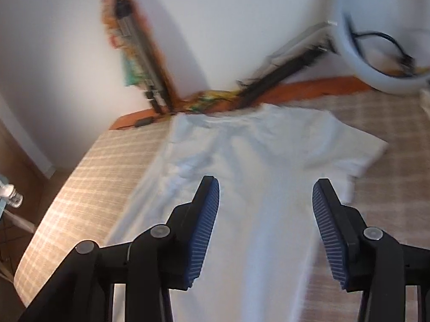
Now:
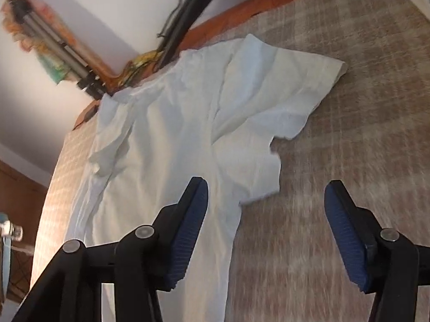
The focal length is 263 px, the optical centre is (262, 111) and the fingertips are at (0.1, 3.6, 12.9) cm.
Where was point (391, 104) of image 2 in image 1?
[407, 168]
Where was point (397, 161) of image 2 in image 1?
[407, 194]
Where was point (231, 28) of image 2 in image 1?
[305, 99]
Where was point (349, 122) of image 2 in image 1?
[385, 173]
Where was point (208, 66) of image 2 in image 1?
[291, 122]
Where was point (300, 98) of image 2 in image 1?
[360, 156]
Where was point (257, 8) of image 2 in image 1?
[323, 89]
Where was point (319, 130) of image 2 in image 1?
[370, 175]
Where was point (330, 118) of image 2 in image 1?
[376, 170]
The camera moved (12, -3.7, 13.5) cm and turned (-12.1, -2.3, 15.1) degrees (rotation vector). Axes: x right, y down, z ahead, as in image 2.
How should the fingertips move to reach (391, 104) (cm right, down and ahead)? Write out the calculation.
Same point in image 1: (407, 168)
Lens distortion: too large to triangulate
Estimated depth ~ 15.9 cm
Right of the camera ~ 8.6 cm
Down from the camera ~ -0.4 cm
Offset = (right, down, depth) - fingertips = (8.6, -0.4, 15.9) - (0.1, 3.6, 12.9) = (8.5, -4.0, 3.0) cm
Between the fingers? no
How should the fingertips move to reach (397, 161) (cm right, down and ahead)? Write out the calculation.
Same point in image 1: (407, 194)
Lens distortion: too large to triangulate
Estimated depth ~ 13.8 cm
Right of the camera ~ 7.9 cm
Down from the camera ~ 3.0 cm
Offset = (right, down, depth) - fingertips = (7.9, 3.0, 13.8) - (0.1, 3.6, 12.9) = (7.8, -0.6, 0.9) cm
Between the fingers? no
